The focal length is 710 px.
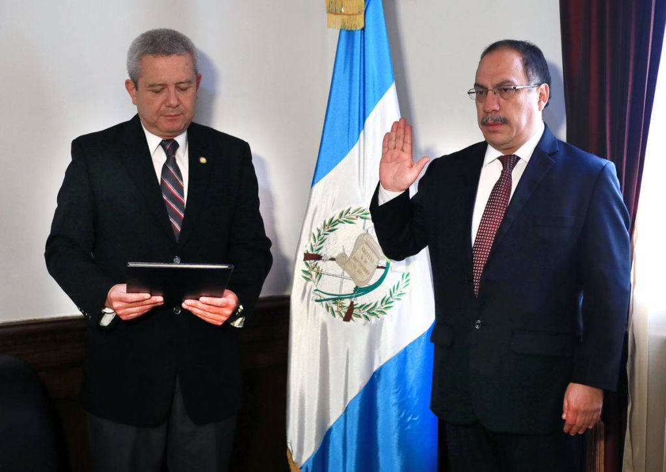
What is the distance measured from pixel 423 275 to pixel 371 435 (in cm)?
68

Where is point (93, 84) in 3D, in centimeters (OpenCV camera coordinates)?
(-93, -59, 274)

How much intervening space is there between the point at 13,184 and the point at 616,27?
87.2 inches

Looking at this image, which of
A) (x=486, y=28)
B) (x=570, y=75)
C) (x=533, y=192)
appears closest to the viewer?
(x=533, y=192)

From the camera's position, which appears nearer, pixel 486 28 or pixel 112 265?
pixel 112 265

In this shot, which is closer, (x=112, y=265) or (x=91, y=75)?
(x=112, y=265)

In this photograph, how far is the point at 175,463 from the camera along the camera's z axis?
2.19m

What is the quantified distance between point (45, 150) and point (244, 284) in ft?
3.36

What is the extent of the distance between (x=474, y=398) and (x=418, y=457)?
0.86m

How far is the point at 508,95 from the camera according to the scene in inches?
83.3

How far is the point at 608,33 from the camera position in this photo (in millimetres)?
2471

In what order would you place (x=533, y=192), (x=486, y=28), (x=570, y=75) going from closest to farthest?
(x=533, y=192) < (x=570, y=75) < (x=486, y=28)

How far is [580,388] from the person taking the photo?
6.27 ft

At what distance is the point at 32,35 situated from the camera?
258 centimetres

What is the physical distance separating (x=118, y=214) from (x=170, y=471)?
0.82 m

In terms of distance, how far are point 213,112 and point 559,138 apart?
1458mm

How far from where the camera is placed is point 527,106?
2.12 meters

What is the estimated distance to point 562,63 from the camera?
2.73m

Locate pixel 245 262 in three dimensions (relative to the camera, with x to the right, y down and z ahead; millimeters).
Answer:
(-278, 85, 2256)

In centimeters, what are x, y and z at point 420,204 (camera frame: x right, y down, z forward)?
(28, -10, 227)

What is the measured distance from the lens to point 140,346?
82.8 inches

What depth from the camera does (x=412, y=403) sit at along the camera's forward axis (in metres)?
2.78

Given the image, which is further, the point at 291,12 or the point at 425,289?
the point at 291,12
